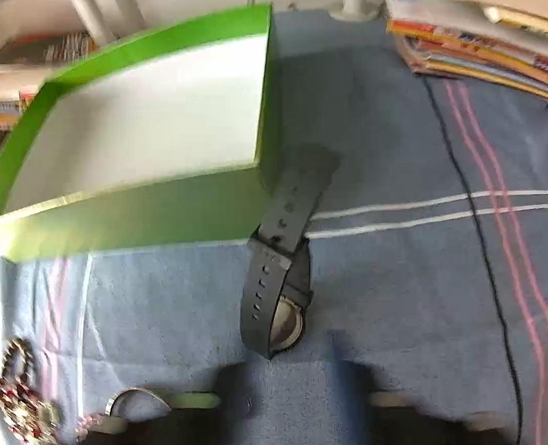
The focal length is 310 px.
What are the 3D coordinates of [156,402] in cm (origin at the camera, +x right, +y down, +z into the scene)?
(-7.8, 11.2, 16.6)

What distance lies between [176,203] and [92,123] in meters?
0.238

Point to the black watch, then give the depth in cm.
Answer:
(278, 281), 12.3 cm

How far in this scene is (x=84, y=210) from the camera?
165 millimetres

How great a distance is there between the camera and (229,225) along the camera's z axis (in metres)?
0.190

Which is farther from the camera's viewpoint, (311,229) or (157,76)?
(157,76)

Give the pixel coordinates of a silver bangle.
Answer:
(136, 398)

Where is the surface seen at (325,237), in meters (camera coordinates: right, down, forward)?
(0.033, 0.009, 0.199)

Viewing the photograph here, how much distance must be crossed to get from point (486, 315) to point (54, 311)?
323 mm

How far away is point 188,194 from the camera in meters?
0.157

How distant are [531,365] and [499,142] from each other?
0.581 ft

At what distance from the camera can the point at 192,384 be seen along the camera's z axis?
0.553 ft

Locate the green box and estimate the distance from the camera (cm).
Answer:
(130, 215), 17.5 cm

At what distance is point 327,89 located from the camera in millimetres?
263

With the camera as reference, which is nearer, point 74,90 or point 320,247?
point 320,247

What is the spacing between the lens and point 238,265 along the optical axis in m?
0.200

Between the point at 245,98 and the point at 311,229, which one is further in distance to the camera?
the point at 245,98

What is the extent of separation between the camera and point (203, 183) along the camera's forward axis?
5.90 inches

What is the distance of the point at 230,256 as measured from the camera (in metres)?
0.204

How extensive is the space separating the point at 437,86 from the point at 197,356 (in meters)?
0.288
